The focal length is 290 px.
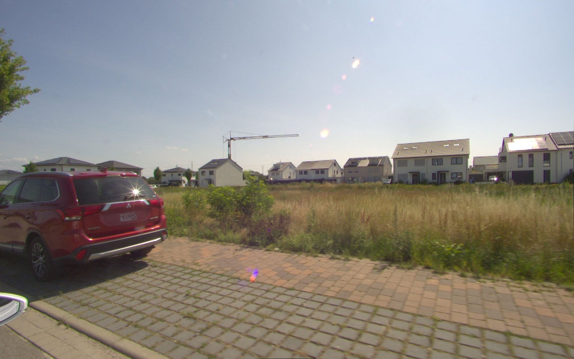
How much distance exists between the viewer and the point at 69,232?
4.15 m

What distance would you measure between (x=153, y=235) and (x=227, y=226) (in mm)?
2722

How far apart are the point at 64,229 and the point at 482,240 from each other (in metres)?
6.42

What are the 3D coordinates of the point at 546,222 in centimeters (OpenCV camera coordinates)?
(495, 69, 561)

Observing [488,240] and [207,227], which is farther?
[207,227]

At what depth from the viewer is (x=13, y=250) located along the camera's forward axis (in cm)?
517

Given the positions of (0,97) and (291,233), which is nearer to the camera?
(291,233)

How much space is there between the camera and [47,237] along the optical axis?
4.31m

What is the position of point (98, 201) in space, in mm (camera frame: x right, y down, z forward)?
(-3290, 274, 5116)

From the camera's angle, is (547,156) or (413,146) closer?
(547,156)

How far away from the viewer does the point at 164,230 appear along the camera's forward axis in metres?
5.30

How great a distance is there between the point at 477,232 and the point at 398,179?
6210cm

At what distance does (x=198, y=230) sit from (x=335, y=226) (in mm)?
3596

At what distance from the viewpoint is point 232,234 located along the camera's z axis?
7.13 metres

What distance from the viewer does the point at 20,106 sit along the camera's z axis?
824 cm

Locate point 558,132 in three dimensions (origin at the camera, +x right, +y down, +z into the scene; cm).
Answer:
(4998, -926, 5422)

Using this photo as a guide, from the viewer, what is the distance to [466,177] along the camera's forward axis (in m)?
57.0

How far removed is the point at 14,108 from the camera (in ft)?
27.5

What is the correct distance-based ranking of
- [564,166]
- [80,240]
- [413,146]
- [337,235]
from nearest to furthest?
[80,240], [337,235], [564,166], [413,146]

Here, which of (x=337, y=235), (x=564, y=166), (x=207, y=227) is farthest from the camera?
(x=564, y=166)

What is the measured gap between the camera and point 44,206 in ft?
14.6

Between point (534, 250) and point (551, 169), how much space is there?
61973 mm

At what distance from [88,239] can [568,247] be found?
7.06m
